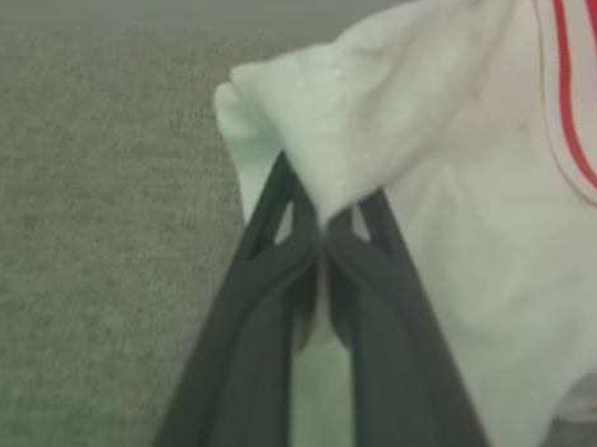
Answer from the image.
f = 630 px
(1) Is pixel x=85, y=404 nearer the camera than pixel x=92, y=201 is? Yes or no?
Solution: Yes.
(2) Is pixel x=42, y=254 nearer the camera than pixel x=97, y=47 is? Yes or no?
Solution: Yes.
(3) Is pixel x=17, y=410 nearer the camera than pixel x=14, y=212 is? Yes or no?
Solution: Yes.
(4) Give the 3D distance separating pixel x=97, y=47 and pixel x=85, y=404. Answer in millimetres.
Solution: Estimated: 117 millimetres.
